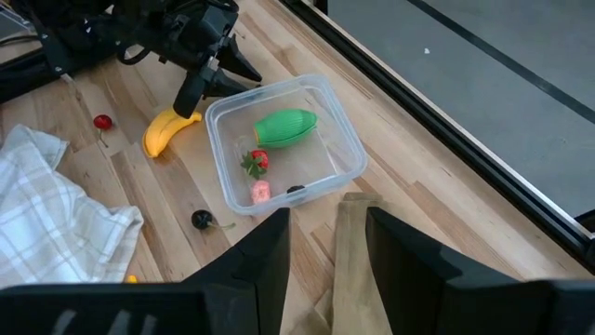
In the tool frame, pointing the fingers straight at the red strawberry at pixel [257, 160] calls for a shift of 7.0 centimeters left and 7.5 centimeters down.
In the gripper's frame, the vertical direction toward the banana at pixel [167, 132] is down.
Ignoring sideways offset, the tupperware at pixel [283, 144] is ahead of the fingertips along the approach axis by 30.2 centimeters.
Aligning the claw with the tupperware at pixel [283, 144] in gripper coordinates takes 3.9 centimeters left and 6.0 centimeters down.
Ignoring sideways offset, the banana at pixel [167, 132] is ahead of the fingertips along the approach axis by 33.7 centimeters.
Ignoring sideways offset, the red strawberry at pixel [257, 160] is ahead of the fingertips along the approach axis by 27.8 centimeters.
